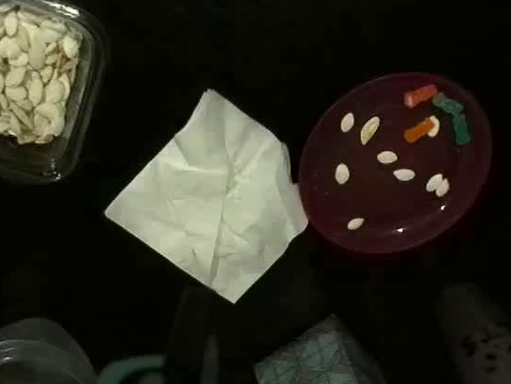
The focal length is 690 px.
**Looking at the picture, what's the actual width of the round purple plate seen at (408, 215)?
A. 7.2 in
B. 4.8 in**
A. 7.2 in

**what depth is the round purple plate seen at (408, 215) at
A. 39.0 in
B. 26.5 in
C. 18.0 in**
B. 26.5 in

